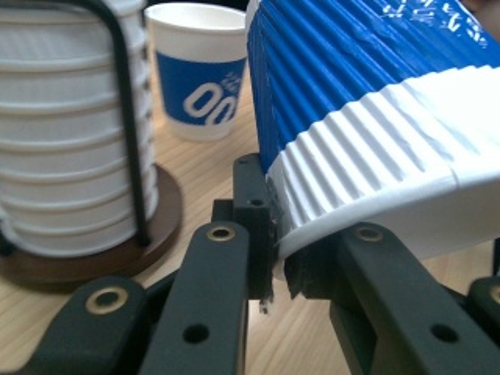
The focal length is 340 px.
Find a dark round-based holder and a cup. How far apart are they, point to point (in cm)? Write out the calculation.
Dark round-based holder: at (42, 272), depth ≈ 15.6 cm
Cup: at (196, 30), depth ≈ 22.2 cm
Gap in the image plane ≈ 15.5 cm
Depth gap = 22.2 - 15.6 = 6.6 cm
Distance = √(gap in the image plane² + depth gap²) = √(15.5² + 6.6²) = 16.8 cm
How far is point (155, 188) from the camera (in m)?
0.19
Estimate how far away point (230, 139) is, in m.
0.29
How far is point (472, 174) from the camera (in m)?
0.07
